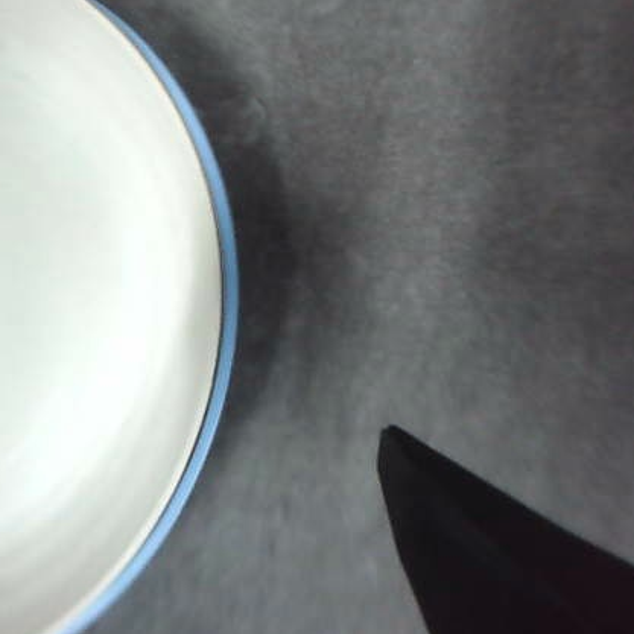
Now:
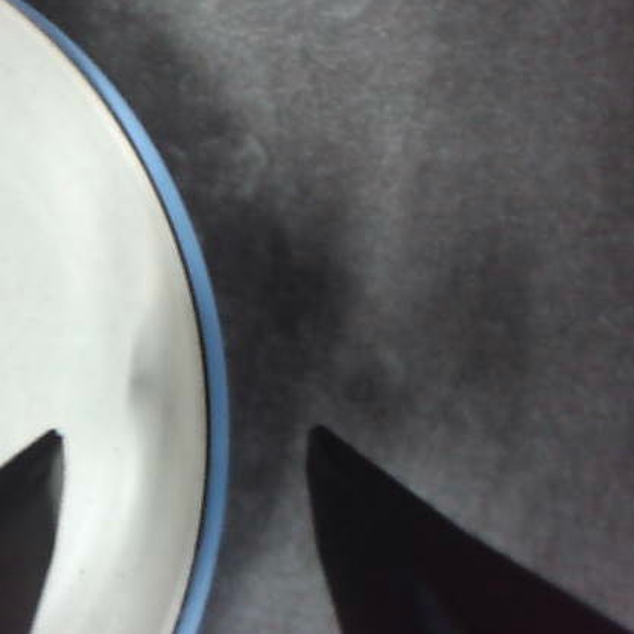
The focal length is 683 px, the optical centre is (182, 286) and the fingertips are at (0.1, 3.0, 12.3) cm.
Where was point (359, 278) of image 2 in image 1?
[333, 201]
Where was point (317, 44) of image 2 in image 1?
[302, 31]
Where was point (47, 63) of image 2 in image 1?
[116, 49]
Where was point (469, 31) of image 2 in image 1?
[413, 21]
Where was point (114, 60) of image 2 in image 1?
[152, 44]
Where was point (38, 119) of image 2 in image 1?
[104, 90]
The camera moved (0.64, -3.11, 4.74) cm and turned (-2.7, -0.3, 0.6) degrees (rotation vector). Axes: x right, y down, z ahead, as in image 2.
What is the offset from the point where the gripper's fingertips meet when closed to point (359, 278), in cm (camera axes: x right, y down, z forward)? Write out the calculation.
In image 1: (333, 201)
Lens distortion: small
Corrected for the turn = (333, 201) rotated by (2.7, 0.3, -0.6) degrees = (337, 166)
Shift in y = 166 - 278 = -112 px
Pixels from centre = 166 - 286 = -120 px
Depth = (focal length · move down - pixels from centre · move ahead) / shift = (683 · (-3.11) - (-120) · 4.74) / (-112) = (-2124.13 - (-568.8)) / (-112) = -1555.33 / (-112) = 13.9 cm
Right of the camera = (x - centre x) · depth / focal length = (359 - 182) · 13.9 / 683 = 3.6 cm
Down from the camera = (y - centre y) · depth / focal length = (278 - 286) · 13.9 / 683 = -0.2 cm
Offset = (right, down, depth) - fingertips = (3.6, -0.2, 13.9) - (0.1, 3.0, 12.3) = (3.5, -3.2, 1.6) cm
Between the fingers? no
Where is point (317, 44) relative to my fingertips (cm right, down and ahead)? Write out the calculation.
In image 1: (302, 31)
Lens distortion: small
Corrected for the turn = (302, 31) rotated by (2.7, 0.3, -0.6) degrees = (305, -8)
Shift in y = -8 - 44 = -52 px
Pixels from centre = -8 - 286 = -294 px
Depth = (focal length · move down - pixels from centre · move ahead) / shift = (683 · (-3.11) - (-294) · 4.74) / (-52) = (-2124.13 - (-1393.56)) / (-52) = -730.57 / (-52) = 14.0 cm
Right of the camera = (x - centre x) · depth / focal length = (317 - 182) · 14.0 / 683 = 2.8 cm
Down from the camera = (y - centre y) · depth / focal length = (44 - 286) · 14.0 / 683 = -5.0 cm
Offset = (right, down, depth) - fingertips = (2.8, -5.0, 14.0) - (0.1, 3.0, 12.3) = (2.7, -8.0, 1.7) cm
Between the fingers? no
